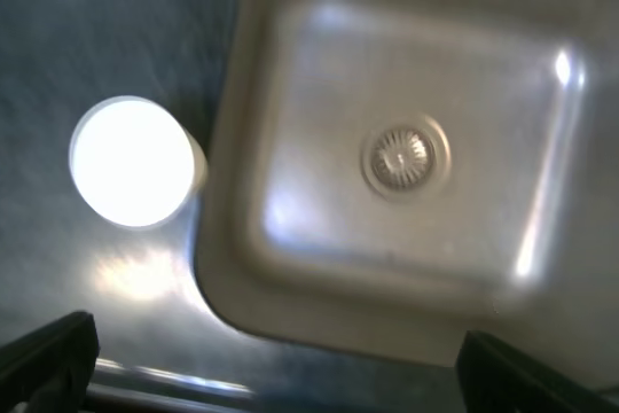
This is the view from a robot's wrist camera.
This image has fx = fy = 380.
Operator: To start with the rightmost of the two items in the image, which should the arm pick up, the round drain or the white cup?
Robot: The round drain
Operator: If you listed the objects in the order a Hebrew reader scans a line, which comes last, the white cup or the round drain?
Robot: The white cup
